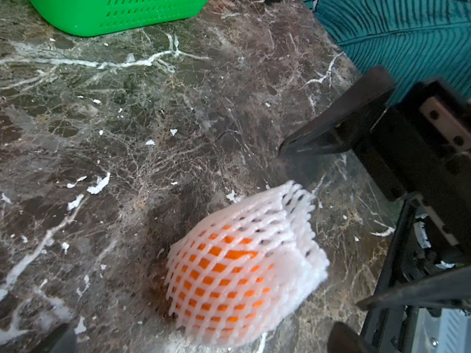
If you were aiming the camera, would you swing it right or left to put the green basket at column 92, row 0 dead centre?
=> left
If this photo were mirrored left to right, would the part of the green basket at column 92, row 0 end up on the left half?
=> no
